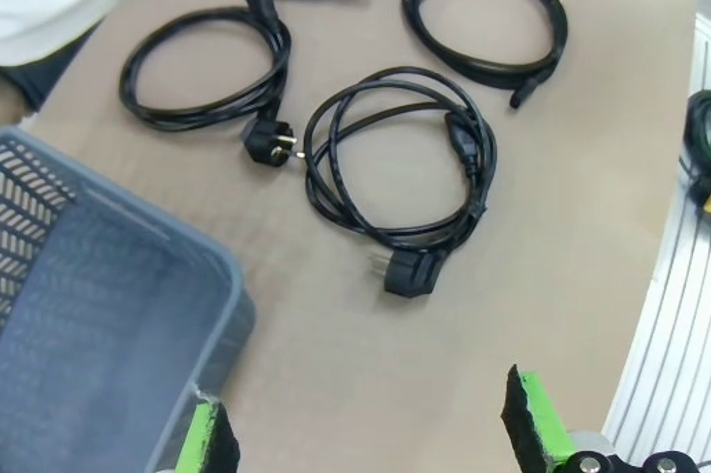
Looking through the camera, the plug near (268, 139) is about 0.376 m away.
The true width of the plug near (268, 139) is 0.037 m.
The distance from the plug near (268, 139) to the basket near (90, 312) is 0.204 m.
